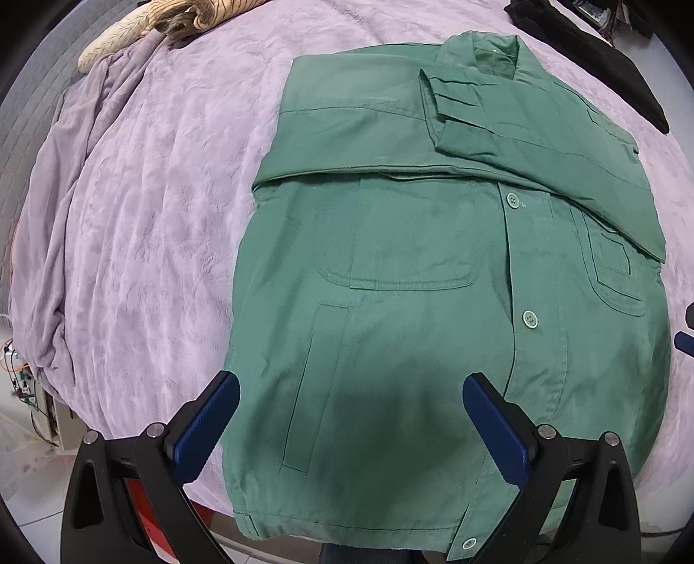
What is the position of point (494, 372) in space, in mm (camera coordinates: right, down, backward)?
(104, 55, -164)

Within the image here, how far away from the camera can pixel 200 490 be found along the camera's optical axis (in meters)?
0.184

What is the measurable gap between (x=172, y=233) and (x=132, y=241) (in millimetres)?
74

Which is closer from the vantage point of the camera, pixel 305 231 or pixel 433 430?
pixel 433 430

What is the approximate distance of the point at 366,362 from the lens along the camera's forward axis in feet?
0.596

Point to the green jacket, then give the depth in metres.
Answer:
[425, 269], 0.191 metres

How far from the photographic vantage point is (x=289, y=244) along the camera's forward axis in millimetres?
206

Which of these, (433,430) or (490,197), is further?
(490,197)

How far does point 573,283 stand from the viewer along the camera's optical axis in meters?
0.171

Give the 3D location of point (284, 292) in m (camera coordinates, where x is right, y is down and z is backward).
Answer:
(-0.047, -0.002, -0.197)

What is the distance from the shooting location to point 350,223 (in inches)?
8.06

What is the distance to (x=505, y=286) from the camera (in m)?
0.180

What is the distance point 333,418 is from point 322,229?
14.2 centimetres

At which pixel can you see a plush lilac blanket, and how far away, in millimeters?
(142, 208), 248 millimeters

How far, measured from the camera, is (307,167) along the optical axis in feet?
0.690

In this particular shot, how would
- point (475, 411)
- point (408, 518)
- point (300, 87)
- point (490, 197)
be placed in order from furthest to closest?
point (300, 87) > point (490, 197) > point (408, 518) > point (475, 411)

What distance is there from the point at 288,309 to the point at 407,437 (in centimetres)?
12.8

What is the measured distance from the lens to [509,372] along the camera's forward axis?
162mm

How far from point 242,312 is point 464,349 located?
0.166 m
